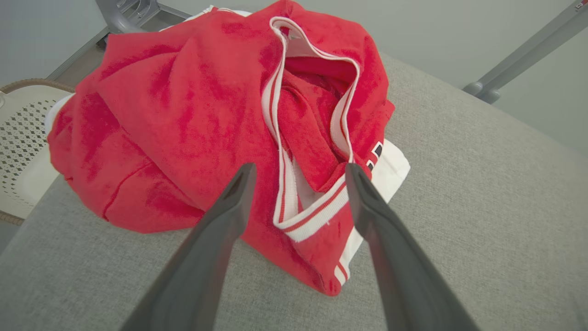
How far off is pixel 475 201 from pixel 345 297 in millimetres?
178

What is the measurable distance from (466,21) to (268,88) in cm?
58.3

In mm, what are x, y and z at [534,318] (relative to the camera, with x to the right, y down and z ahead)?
(230, 153, 194)

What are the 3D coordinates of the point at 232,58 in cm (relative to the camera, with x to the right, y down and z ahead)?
(-4.9, -8.0, 18.0)

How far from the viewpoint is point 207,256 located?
6.4 centimetres

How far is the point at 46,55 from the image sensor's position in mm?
464

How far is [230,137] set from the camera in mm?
152

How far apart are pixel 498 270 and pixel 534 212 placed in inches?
4.16

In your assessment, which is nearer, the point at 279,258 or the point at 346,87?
the point at 279,258

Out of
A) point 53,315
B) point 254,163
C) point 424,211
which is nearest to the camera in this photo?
point 254,163

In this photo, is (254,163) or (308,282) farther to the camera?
(308,282)

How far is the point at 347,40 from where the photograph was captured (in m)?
0.190

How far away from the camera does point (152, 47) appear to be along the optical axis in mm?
180

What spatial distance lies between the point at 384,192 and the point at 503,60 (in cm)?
60.7

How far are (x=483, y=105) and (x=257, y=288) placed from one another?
16.11 inches

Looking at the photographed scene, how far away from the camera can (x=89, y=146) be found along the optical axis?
0.507 ft

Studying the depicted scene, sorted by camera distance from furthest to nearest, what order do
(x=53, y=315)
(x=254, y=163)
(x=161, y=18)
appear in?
1. (x=161, y=18)
2. (x=53, y=315)
3. (x=254, y=163)

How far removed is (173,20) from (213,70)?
2.332 feet

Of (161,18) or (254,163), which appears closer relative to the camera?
(254,163)

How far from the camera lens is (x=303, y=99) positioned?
0.164 m

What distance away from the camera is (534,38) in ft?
1.537

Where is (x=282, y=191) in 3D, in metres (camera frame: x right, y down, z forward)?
(-0.007, 0.021, 0.143)

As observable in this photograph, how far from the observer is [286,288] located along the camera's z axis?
0.549 ft
